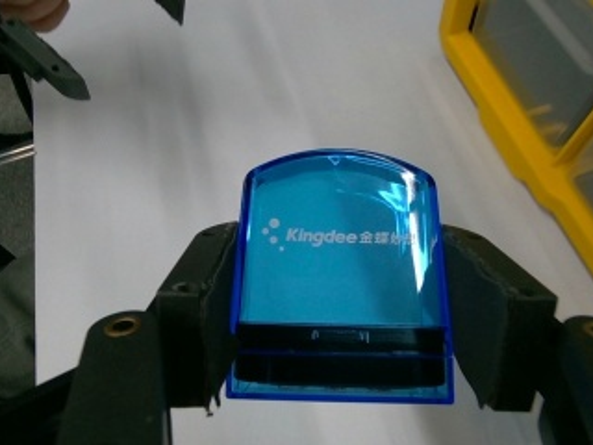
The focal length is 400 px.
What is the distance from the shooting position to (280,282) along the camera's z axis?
3.32 inches

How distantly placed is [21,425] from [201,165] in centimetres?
24.9

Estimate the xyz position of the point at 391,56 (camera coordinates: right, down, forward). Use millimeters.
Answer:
(76, -131, 318)

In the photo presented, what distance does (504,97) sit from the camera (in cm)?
25.9

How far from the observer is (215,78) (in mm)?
329

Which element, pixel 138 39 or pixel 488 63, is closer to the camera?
pixel 488 63

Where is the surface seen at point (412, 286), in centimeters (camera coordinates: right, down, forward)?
(2.4, 1.3, 8.3)

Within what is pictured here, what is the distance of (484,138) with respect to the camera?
276 mm

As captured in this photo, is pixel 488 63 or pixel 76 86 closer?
pixel 76 86

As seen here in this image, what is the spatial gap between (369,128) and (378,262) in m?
0.224

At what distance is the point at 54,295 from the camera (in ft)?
0.867

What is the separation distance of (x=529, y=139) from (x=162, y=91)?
273mm

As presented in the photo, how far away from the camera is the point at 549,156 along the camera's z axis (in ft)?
0.776

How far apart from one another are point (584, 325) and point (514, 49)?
0.752 feet

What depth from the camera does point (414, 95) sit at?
0.982ft

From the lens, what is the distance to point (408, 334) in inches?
3.11

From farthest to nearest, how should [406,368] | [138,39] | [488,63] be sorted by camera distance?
[138,39] > [488,63] > [406,368]

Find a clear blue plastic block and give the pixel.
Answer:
(340,279)
